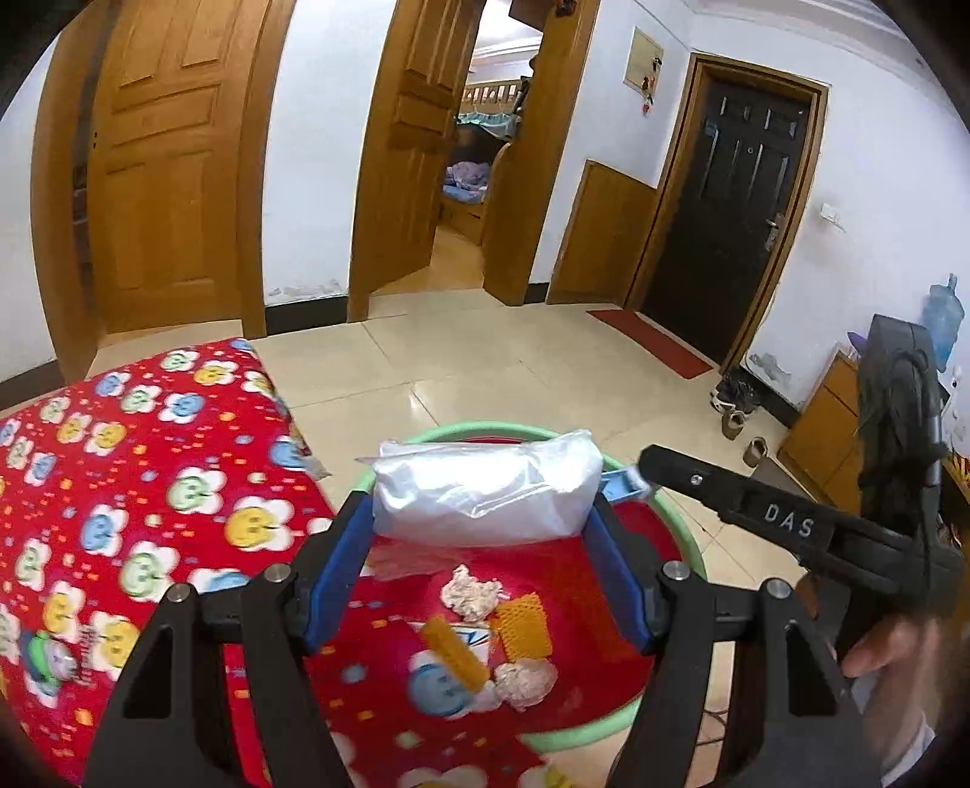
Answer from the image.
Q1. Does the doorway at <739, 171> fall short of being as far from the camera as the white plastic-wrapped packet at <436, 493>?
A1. no

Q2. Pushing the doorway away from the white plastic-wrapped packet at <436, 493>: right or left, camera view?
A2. right

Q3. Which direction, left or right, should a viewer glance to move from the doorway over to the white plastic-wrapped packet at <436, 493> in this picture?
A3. left

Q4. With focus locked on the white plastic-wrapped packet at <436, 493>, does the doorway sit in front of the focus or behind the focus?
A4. behind the focus

